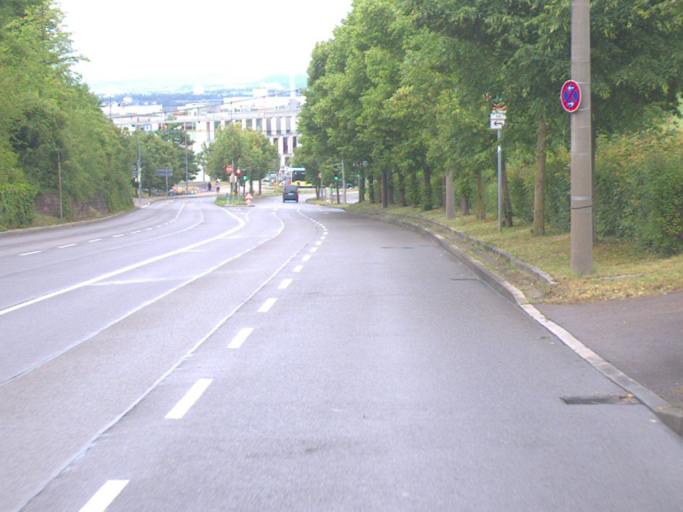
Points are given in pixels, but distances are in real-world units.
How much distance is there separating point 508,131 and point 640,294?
2565cm

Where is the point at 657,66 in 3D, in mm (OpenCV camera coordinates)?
(4765, -2837, 31206)

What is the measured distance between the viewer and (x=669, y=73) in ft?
102

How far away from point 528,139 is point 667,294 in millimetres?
19135

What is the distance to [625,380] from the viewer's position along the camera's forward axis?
54.3 ft

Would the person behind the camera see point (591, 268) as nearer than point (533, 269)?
Yes

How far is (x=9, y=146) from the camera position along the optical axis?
68770mm

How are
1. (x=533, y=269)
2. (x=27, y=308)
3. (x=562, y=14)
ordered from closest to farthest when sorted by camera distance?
(x=27, y=308) → (x=562, y=14) → (x=533, y=269)

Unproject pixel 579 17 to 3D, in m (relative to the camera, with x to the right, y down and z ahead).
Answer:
(3.50, -3.49, 30.52)

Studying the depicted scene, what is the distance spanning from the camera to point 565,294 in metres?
27.3

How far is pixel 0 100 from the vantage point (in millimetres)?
68167

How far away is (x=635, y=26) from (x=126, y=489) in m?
22.3

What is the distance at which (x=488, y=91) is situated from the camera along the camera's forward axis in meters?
42.8

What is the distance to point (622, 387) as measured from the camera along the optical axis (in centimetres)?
1619

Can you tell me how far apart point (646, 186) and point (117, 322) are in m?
9.86

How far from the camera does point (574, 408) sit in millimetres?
14919

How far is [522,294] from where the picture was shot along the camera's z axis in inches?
1158

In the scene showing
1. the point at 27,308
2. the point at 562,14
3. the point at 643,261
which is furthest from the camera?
the point at 562,14

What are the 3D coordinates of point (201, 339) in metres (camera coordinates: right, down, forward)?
(-1.42, 0.84, 21.12)

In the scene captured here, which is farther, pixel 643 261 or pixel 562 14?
pixel 562 14

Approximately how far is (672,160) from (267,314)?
267 inches

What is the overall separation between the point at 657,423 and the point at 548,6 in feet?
62.6
